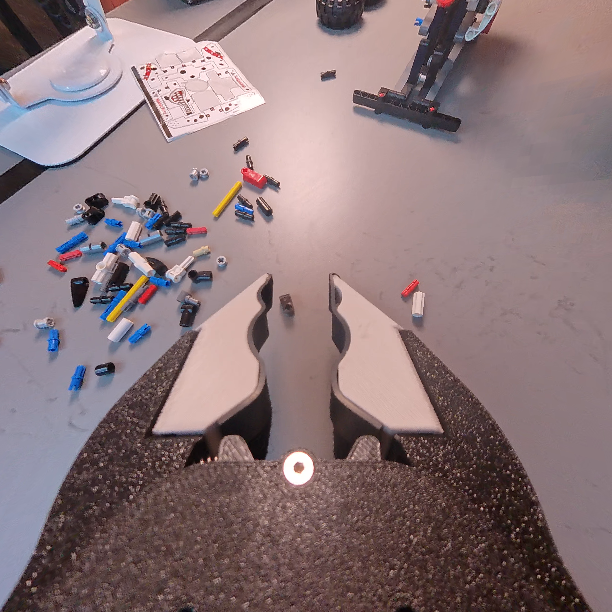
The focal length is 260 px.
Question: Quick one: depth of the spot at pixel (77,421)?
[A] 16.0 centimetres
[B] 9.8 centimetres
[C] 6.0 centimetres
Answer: [A] 16.0 centimetres

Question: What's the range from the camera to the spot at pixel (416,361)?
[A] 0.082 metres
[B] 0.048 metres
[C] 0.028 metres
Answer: [A] 0.082 metres

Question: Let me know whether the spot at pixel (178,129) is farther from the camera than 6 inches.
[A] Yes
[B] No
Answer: [A] Yes

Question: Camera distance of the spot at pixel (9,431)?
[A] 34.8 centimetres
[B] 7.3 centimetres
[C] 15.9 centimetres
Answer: [C] 15.9 centimetres

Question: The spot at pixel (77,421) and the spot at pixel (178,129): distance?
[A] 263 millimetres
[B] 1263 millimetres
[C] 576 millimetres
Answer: [A] 263 millimetres

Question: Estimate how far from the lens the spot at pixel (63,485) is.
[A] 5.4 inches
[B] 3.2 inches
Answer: [A] 5.4 inches

